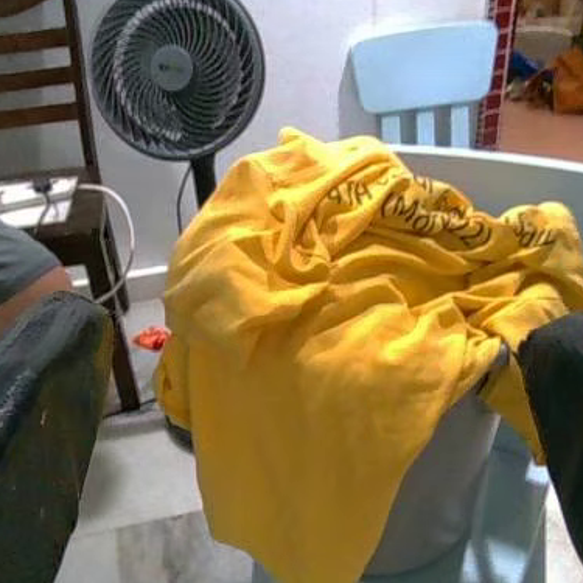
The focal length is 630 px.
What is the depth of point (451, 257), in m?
0.54
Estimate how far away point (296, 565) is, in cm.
56.5
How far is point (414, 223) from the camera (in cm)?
52.6
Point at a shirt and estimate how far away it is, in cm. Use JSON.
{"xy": [342, 347], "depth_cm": 47.0}
